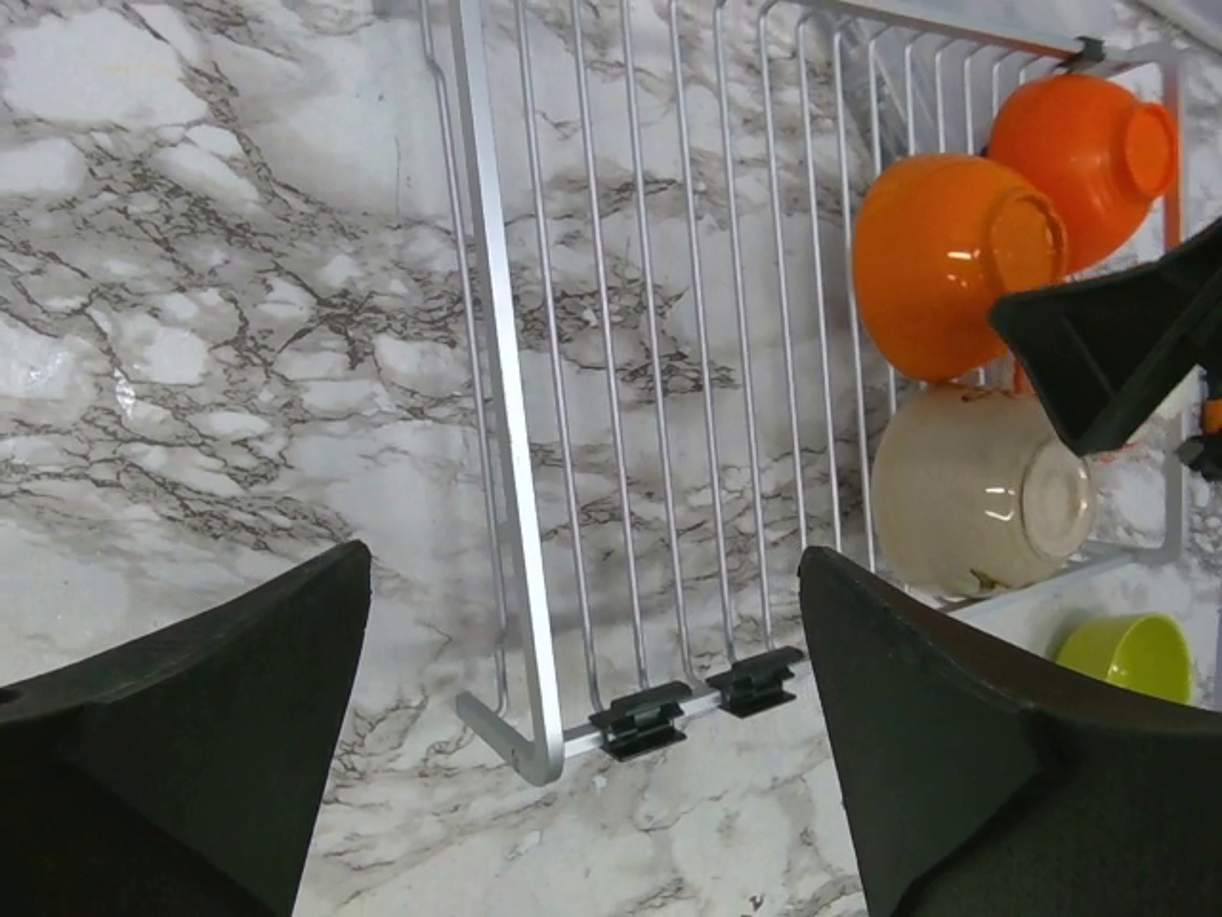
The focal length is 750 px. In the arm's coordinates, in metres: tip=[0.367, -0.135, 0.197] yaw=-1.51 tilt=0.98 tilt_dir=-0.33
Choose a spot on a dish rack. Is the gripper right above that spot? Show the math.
Dish rack: at (690, 469)
Where the gripper would land: (380, 514)
Error right in the picture ≈ 0.154 m
Error up in the picture ≈ 0.018 m
Picture right, in the arm's axes = (cos(yaw), sin(yaw)) = (cos(-1.51), sin(-1.51)) = (0.061, -0.998)
Picture up, in the arm's axes = (-sin(yaw), cos(yaw)) = (0.998, 0.061)
Move = error right × picture right + error up × picture up = 0.154 × (0.061, -0.998) + 0.018 × (0.998, 0.061) = (0.027, -0.153) m
Goal = tip + move = (0.367, -0.135) + (0.027, -0.153) = (0.394, -0.288) m
Length of the move = √(0.027² + (-0.153)²) = 0.155 m
Lined up (within 0.02 m)? 0.155 ≥ 0.02, so no
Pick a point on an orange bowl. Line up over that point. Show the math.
Orange bowl: at (951, 234)
Where the gripper would land: (380, 514)
Error right in the picture ≈ 0.232 m
Error up in the picture ≈ 0.124 m
Picture right, in the arm's axes = (cos(yaw), sin(yaw)) = (cos(-1.51), sin(-1.51)) = (0.061, -0.998)
Picture up, in the arm's axes = (-sin(yaw), cos(yaw)) = (0.998, 0.061)
Move = error right × picture right + error up × picture up = 0.232 × (0.061, -0.998) + 0.124 × (0.998, 0.061) = (0.138, -0.224) m
Goal = tip + move = (0.367, -0.135) + (0.138, -0.224) = (0.505, -0.359) m
Length of the move = √(0.138² + (-0.224)²) = 0.263 m
Lined up already (within 0.02 m)? 0.263 ≥ 0.02, so no
